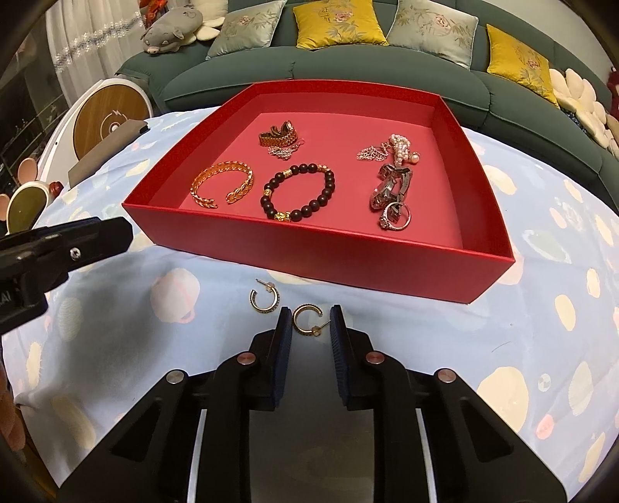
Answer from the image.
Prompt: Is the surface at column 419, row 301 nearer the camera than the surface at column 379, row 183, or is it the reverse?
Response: the surface at column 419, row 301

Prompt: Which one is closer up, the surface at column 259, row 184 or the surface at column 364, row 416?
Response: the surface at column 364, row 416

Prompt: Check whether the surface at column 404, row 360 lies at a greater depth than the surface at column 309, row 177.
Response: nope

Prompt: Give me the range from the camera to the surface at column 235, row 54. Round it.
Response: 0.81 m

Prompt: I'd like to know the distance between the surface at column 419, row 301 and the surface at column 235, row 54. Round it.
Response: 1.26 m

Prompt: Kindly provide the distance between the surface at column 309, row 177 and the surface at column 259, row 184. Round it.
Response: 0.04 m

